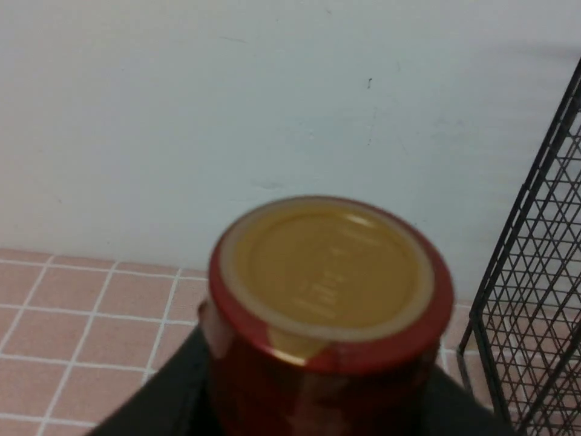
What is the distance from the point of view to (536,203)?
1.148ft

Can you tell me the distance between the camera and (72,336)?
37.4cm

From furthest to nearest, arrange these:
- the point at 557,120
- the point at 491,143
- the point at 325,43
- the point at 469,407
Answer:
the point at 491,143
the point at 325,43
the point at 557,120
the point at 469,407

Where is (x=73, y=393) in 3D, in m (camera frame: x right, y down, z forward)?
(-0.135, 0.110, 0.340)

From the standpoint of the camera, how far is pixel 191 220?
40.4 centimetres

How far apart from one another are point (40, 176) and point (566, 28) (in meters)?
0.345

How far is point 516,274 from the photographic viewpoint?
0.398m

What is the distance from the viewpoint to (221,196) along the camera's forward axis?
387 mm

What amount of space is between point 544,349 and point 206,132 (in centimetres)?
28.4

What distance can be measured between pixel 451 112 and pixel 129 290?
0.857 feet

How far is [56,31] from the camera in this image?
1.045 feet

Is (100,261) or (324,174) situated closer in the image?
(324,174)

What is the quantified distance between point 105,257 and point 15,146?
10.9 cm

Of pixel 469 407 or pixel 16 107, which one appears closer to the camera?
pixel 469 407

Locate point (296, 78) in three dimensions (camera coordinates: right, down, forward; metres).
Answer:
(0.003, -0.083, 0.326)

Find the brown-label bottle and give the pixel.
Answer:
[324,267]

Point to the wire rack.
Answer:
[543,176]

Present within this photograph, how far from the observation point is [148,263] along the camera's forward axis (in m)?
0.435

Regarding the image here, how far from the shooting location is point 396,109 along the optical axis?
0.334 m
